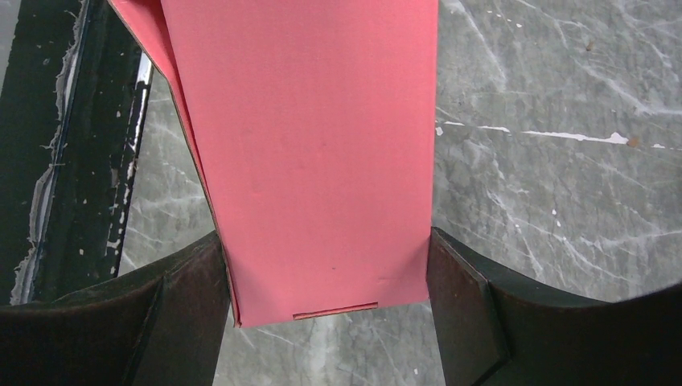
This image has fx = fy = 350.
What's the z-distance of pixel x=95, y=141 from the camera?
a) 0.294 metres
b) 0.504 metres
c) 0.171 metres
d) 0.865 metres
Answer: a
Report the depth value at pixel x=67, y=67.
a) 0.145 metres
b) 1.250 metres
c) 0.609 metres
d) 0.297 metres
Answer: d
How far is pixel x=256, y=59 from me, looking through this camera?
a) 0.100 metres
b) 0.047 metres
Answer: a
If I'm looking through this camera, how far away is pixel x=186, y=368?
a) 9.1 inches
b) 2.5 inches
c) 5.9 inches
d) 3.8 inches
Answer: d
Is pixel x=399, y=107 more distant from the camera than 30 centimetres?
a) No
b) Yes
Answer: a
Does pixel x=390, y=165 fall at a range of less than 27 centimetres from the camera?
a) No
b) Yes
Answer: b
